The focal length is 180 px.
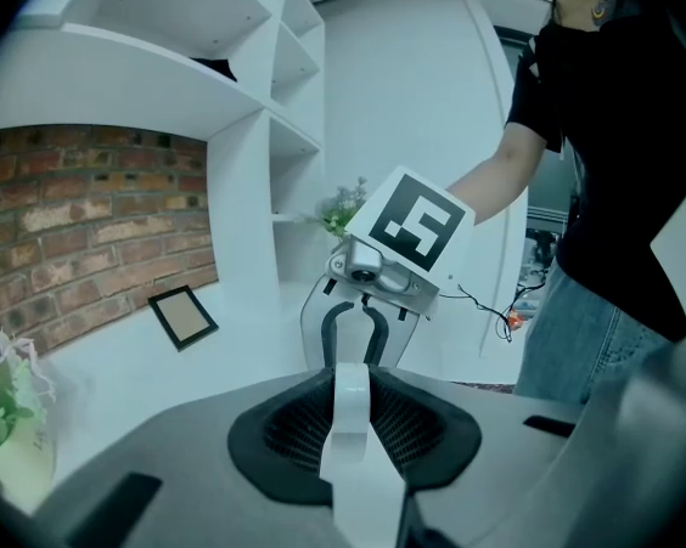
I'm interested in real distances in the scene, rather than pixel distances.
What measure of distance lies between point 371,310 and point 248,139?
45.1cm

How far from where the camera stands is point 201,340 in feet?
1.11

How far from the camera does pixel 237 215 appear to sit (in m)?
0.40

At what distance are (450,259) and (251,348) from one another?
37.2cm

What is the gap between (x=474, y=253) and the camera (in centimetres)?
77.3

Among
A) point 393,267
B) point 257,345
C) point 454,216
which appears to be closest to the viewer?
point 454,216

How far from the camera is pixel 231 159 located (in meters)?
0.37

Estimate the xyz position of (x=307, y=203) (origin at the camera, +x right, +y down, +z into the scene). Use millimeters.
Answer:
(-125, -247, 615)

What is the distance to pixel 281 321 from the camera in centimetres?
43.6

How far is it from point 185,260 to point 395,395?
61.7 centimetres

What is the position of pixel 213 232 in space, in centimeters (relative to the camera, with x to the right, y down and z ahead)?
(-36.1, -11.7, 44.7)

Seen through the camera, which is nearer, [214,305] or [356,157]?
[214,305]

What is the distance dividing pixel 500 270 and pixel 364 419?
101.4 cm

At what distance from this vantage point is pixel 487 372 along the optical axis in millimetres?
868

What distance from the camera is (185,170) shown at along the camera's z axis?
39.7 centimetres

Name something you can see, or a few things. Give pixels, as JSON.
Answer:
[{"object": "white tape measure", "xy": [360, 489]}]

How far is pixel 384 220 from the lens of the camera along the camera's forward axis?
4.73 inches

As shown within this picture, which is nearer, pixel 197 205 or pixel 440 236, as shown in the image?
pixel 440 236
